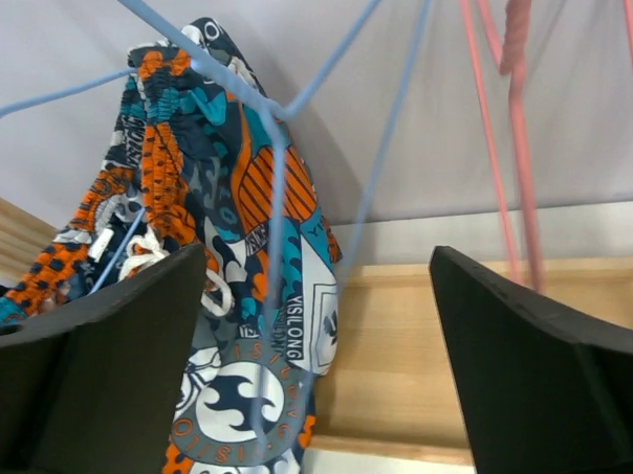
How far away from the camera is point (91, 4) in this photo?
1.112 feet

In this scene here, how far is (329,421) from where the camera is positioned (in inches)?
21.72

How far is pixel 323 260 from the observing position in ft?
1.328

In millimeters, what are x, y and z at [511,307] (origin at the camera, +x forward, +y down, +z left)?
(91, 15, -43)

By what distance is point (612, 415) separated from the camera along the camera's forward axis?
0.061 m

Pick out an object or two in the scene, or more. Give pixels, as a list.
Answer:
- pink wire hanger (520, 141)
- blue wire hanger (278, 157)

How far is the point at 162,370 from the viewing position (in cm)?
10.9

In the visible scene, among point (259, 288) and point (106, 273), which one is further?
point (259, 288)

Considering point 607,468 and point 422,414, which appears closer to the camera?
point 607,468

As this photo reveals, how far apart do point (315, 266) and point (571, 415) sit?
0.334 metres

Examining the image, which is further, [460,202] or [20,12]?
[460,202]

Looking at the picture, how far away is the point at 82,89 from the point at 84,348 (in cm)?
44.9

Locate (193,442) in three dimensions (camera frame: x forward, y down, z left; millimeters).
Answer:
(420, 206, 124)

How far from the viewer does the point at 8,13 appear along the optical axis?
0.355 metres

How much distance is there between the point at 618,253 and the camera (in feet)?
1.635

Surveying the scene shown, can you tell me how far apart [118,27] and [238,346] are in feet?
1.023

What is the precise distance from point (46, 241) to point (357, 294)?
423 mm

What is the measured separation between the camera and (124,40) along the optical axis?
1.212ft
